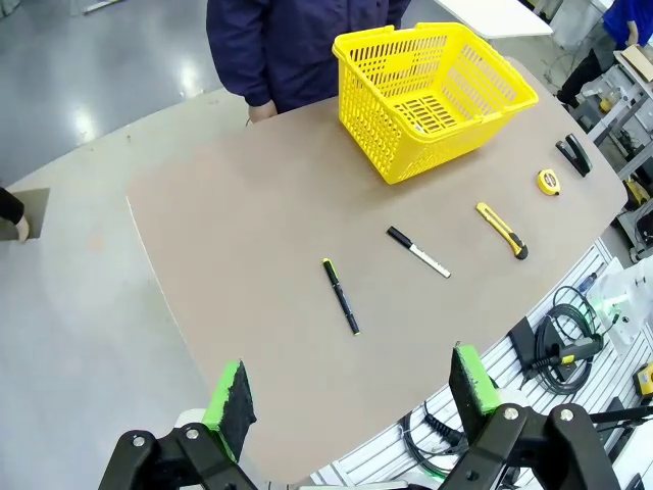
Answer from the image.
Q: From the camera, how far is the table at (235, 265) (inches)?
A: 22.9 inches
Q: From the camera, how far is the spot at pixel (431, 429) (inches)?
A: 25.5 inches
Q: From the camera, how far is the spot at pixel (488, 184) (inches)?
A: 28.8 inches
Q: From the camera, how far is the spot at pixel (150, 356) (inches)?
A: 51.0 inches
